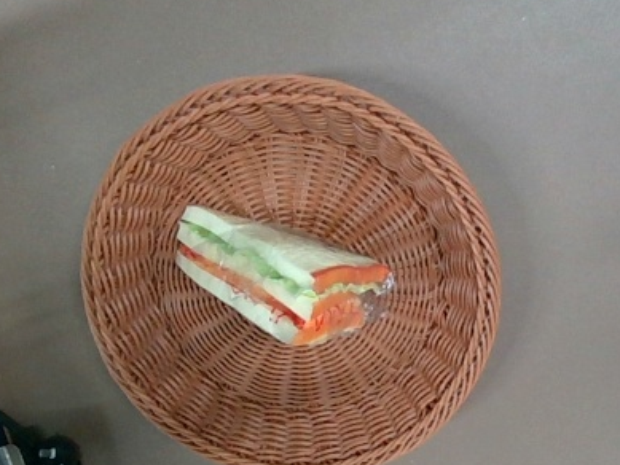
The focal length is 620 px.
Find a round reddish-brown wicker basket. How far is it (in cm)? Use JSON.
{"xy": [308, 155], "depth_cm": 44.7}
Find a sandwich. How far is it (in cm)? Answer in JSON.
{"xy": [305, 290], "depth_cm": 35.6}
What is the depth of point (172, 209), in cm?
46.1
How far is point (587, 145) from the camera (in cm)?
44.9
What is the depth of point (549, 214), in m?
0.465
